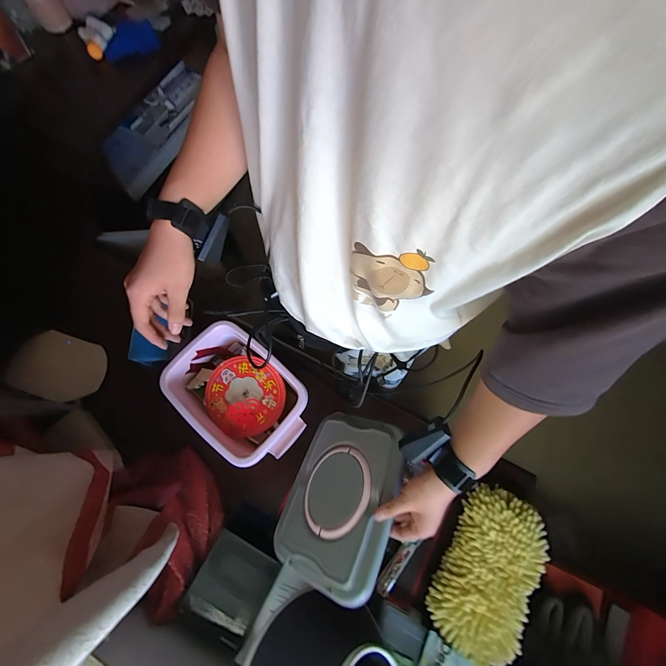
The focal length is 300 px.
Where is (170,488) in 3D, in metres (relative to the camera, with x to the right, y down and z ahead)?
(-0.303, 0.290, 0.563)

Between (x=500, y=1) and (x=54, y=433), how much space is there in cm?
84.9

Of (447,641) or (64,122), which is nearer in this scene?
(447,641)

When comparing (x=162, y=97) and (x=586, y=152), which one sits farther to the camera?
(x=162, y=97)

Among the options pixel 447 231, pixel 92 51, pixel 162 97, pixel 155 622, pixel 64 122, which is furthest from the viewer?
pixel 162 97

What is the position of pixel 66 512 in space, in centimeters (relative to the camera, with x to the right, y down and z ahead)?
(-37.9, 25.5, 42.8)

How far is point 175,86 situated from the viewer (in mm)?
1177

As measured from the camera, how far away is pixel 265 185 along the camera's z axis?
1.071 feet

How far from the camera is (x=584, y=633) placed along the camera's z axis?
735 mm

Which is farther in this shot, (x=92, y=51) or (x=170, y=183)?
(x=92, y=51)

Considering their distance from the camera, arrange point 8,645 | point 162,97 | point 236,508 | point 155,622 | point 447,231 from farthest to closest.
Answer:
point 162,97, point 236,508, point 155,622, point 8,645, point 447,231

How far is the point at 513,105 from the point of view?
13.3 cm

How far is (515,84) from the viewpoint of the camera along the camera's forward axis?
0.419 ft

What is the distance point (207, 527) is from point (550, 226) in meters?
0.677

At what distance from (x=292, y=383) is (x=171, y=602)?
0.395m

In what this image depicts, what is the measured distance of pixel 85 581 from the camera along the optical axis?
1.457 ft

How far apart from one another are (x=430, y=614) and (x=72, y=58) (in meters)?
1.873

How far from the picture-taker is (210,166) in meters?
0.357

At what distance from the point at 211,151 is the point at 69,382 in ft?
2.044

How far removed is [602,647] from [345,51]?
128.7 cm

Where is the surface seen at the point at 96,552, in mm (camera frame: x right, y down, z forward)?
(-364, 338, 464)

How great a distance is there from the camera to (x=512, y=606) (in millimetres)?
497

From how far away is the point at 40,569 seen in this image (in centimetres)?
39.0
